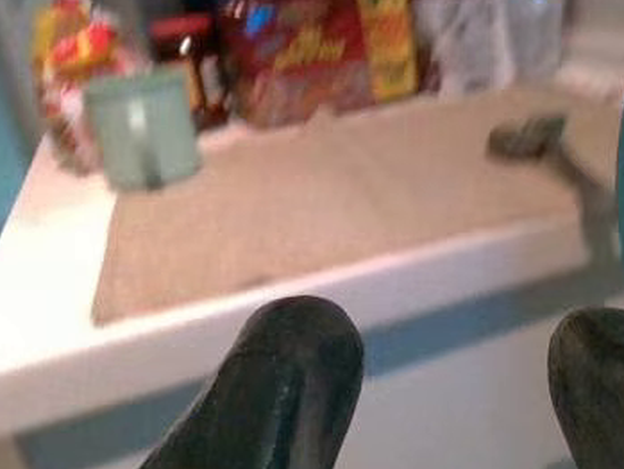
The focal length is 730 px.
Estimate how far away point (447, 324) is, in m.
0.401
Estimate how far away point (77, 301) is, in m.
0.365
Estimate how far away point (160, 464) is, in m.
0.068
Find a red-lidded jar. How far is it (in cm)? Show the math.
Position in the image: (181, 38)
Edges: (179, 16), (199, 128)
Size in the image = √((199 - 179)² + (128 - 16)²) = 114 px
Actual size ≈ 10.5 cm
Depth = focal length × actual size / size in the image = 730 × 10.5 / 114 = 67.2 cm
